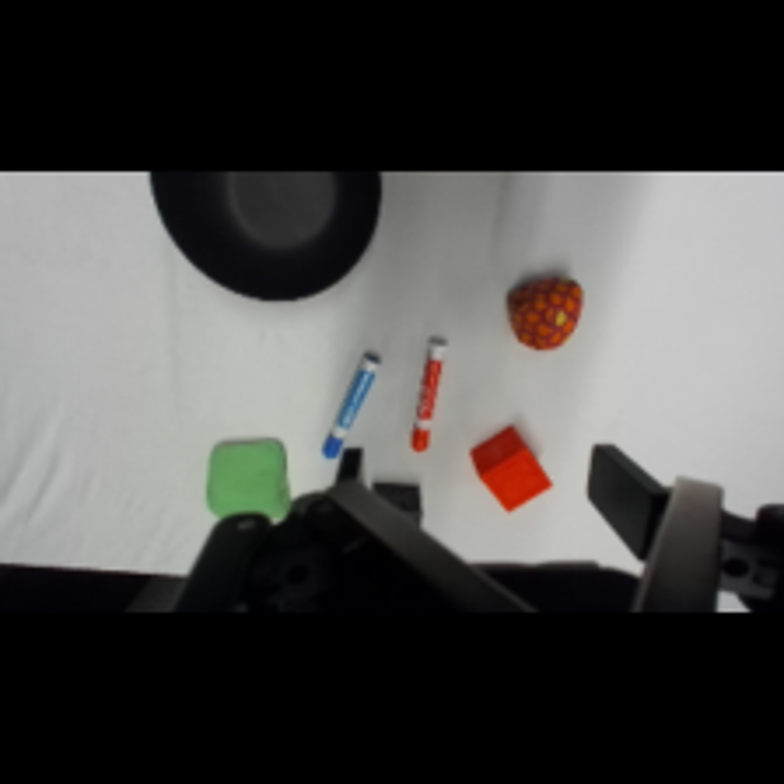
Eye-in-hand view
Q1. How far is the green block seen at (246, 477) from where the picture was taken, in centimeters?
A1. Roughly 45.3 centimeters.

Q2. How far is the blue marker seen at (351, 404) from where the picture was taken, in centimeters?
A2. Roughly 43.8 centimeters.

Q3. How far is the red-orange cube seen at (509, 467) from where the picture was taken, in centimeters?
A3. Roughly 43.3 centimeters.

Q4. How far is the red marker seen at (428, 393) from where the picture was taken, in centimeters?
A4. Roughly 43.4 centimeters.

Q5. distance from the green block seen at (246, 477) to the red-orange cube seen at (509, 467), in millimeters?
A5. Roughly 276 millimeters.

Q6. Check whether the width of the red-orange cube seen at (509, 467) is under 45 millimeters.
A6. No.

